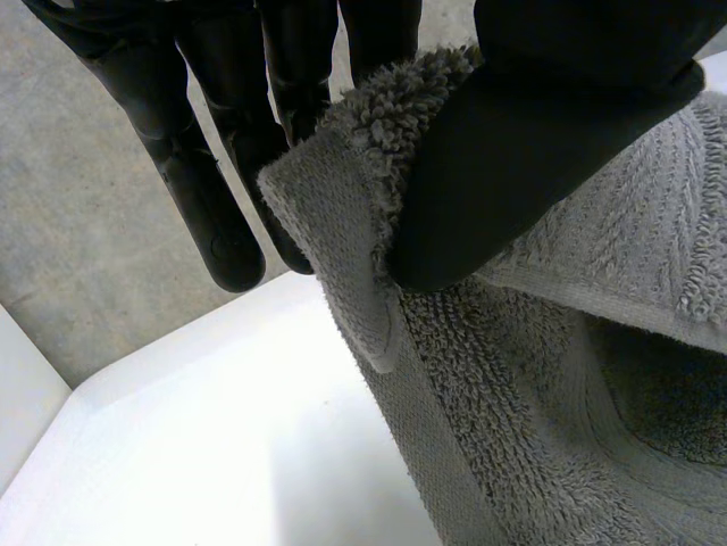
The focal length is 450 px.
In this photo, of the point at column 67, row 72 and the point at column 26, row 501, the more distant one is the point at column 67, row 72.
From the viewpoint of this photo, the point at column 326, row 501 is 239 mm away.
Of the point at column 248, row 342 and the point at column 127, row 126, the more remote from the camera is the point at column 127, row 126.
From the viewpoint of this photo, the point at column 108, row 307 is 626 mm away.
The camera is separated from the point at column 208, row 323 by 620 mm.
